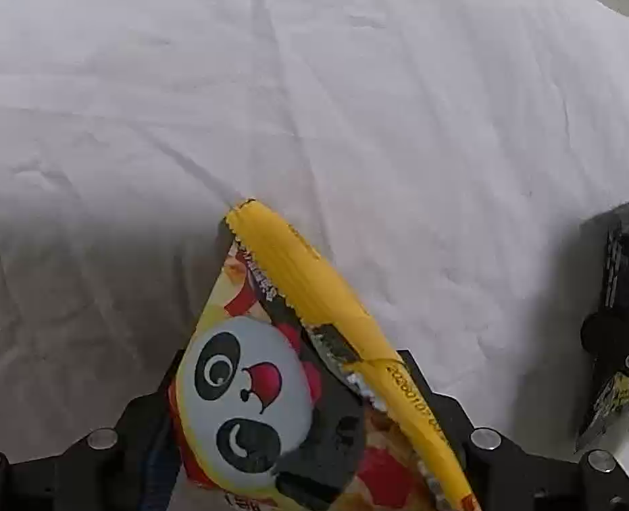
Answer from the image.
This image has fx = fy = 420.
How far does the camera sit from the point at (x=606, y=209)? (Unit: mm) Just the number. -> 151
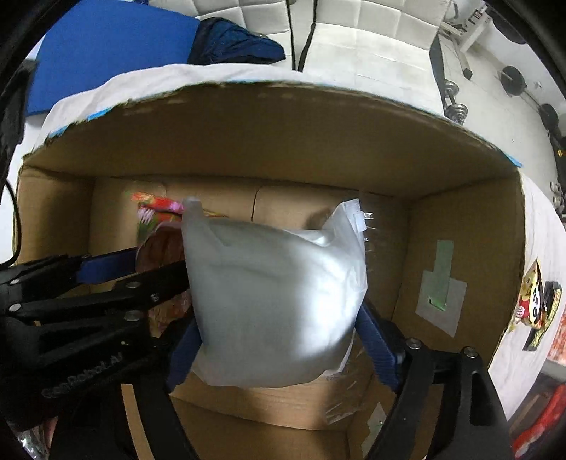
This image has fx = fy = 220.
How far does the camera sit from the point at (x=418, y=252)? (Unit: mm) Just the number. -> 132
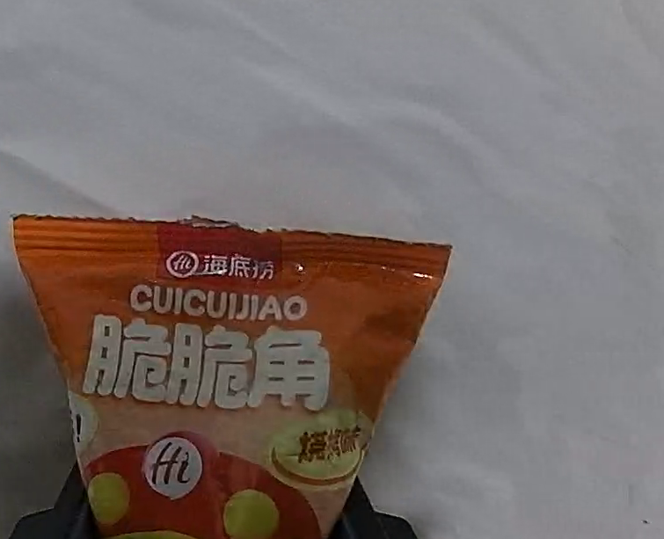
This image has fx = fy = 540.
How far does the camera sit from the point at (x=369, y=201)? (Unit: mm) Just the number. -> 129
